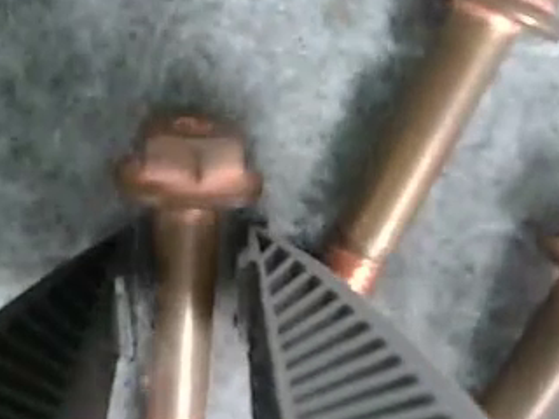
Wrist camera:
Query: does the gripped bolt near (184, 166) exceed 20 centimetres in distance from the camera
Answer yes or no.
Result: No.
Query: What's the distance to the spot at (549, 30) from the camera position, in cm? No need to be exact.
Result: 12 centimetres.
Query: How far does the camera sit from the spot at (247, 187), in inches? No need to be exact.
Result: 4 inches.
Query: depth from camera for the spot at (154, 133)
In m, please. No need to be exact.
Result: 0.11 metres.
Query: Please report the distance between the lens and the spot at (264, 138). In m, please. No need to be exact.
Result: 0.12 metres.
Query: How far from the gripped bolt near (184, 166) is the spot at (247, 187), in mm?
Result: 10 millimetres.
